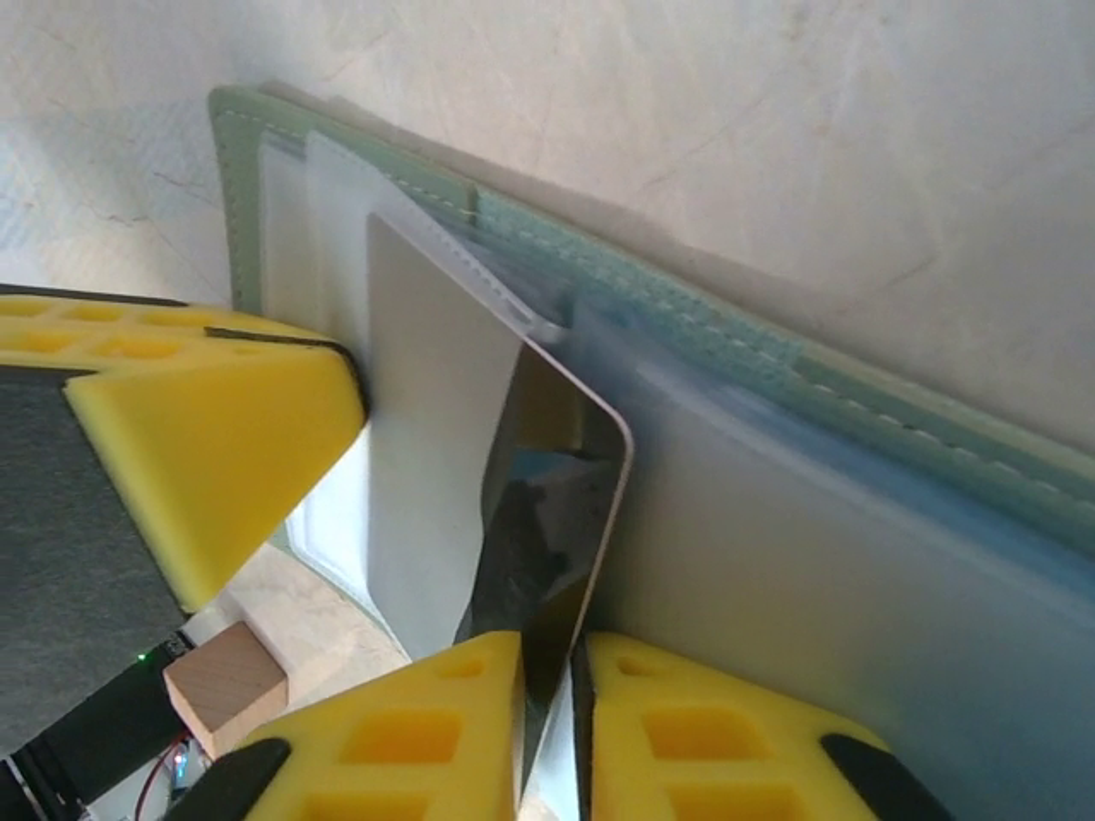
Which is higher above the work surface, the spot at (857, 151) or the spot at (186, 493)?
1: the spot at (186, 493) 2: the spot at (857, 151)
1
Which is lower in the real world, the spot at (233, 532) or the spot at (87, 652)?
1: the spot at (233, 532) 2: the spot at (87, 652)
1
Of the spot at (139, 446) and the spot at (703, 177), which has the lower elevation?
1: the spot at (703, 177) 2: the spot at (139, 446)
1
